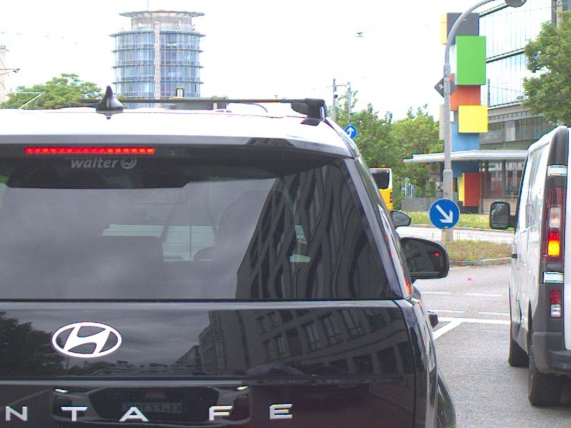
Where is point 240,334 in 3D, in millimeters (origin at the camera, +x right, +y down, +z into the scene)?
(-107, 284, 4880)

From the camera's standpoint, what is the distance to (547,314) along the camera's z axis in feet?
47.8

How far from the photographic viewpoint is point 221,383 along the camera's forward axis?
4840mm

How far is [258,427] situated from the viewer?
4944mm

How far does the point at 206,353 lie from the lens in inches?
190

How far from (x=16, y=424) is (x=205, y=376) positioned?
479mm

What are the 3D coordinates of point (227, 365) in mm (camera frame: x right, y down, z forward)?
(-138, 360, 4940)

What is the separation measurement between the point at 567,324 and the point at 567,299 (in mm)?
172

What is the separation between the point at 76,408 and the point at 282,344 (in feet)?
1.68

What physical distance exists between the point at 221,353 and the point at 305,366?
8.9 inches

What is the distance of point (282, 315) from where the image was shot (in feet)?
16.1

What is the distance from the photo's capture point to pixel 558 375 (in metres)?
13.8

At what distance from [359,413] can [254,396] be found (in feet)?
0.83

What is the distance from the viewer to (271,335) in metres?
4.87

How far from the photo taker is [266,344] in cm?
487

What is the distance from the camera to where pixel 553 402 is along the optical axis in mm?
13965

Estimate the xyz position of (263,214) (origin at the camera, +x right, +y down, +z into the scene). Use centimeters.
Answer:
(-5, 0, 505)

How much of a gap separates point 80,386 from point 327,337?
59cm
